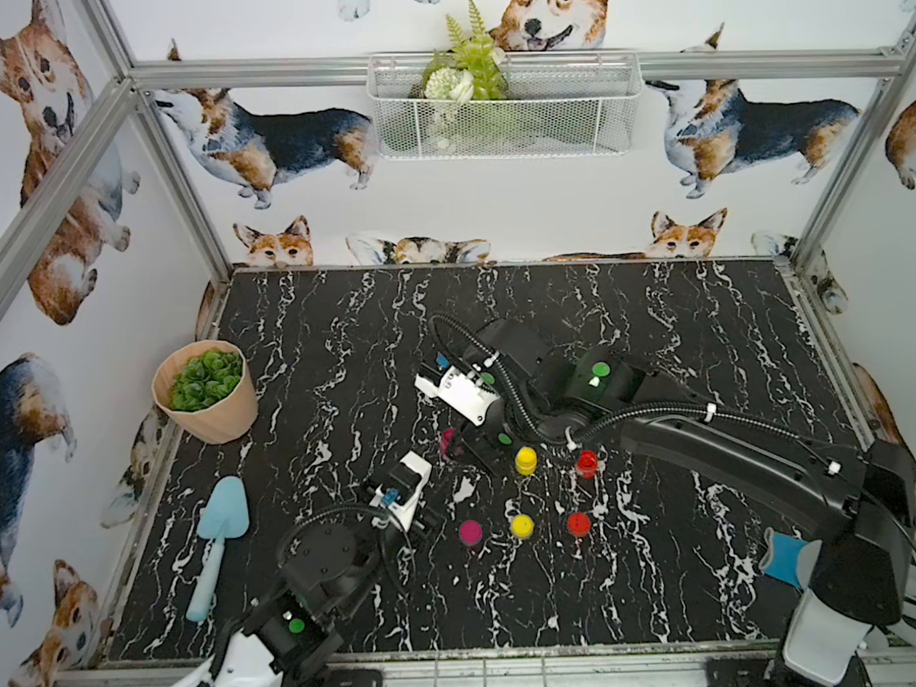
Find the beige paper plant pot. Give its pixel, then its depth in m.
(218, 422), 0.905 m
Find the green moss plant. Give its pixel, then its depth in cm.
(209, 376), 92.7 cm
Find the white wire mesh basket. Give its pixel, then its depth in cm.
(586, 101), 86.3 cm
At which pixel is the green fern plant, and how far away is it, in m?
(471, 68), 0.839 m
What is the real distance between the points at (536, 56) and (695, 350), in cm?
57.3
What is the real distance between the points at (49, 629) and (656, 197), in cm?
114.7
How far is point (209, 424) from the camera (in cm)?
91.7
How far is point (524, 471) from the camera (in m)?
0.94
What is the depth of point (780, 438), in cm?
47.7
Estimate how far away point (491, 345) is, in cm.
55.8
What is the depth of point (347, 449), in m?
0.98
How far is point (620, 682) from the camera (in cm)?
77.2
